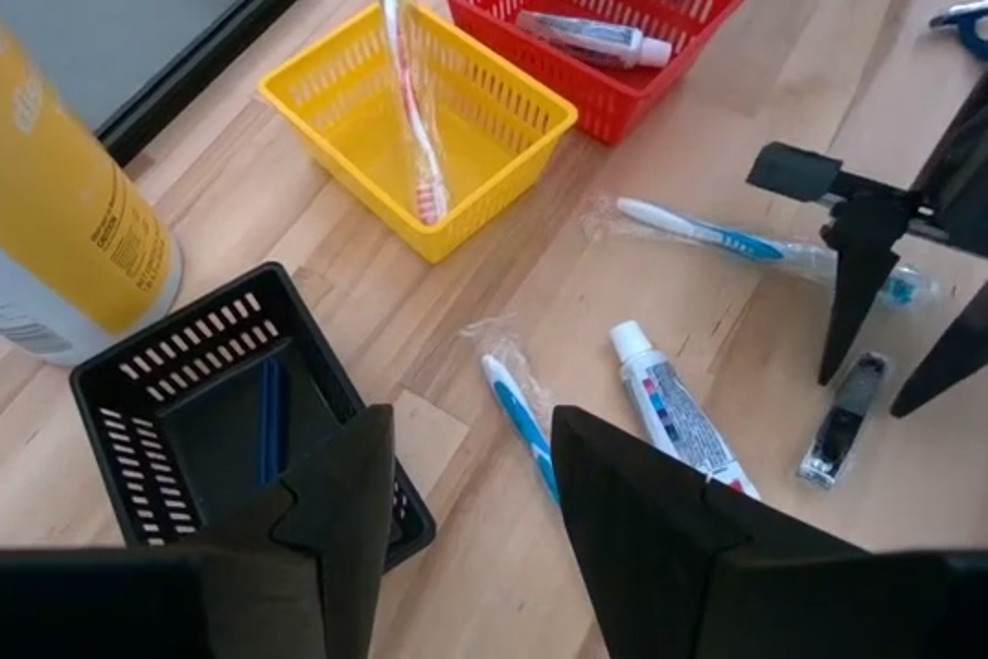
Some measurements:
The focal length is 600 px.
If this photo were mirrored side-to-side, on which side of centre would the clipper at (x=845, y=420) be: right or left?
left
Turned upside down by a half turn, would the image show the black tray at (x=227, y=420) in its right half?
yes
